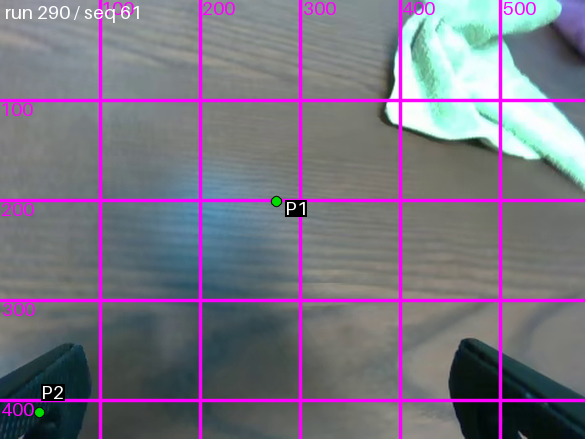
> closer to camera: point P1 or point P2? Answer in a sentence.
Point P1 and point P2 differ in depth, and the closer of them is point P2.
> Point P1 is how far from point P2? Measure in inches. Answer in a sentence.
Taking depth into account, point P2 and point P1 are 7.2 inches apart.
